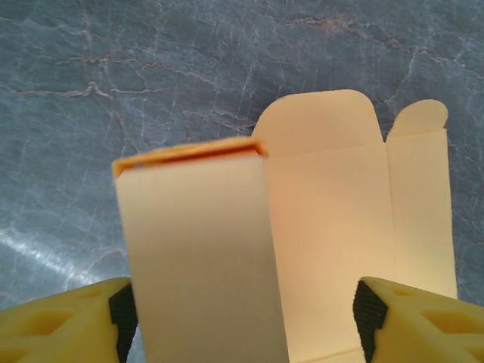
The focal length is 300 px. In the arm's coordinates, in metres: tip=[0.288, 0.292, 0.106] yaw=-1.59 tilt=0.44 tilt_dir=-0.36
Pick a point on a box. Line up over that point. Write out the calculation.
Box: at (200, 257)
Going straight down, the gripper lands at: (246, 290)
Offset right in the picture ~ -0.014 m
Offset up in the picture ~ 0.016 m
Picture right, in the arm's axes = (cos(yaw), sin(yaw)) = (cos(-1.59), sin(-1.59)) = (-0.019, -1.000)
Picture up, in the arm's axes = (-sin(yaw), cos(yaw)) = (1.000, -0.019)
Move = offset right * picture right + offset up * picture up = -0.014 * (-0.019, -1.000) + 0.016 * (1.000, -0.019) = (0.016, 0.014) m
New position = tip + move = (0.288, 0.292) + (0.016, 0.014) = (0.304, 0.306) m
Length of the move = sqrt(0.016**2 + 0.014**2) = 0.021 m
Already lined up (within 0.02 m)? 0.021 >= 0.02, so no
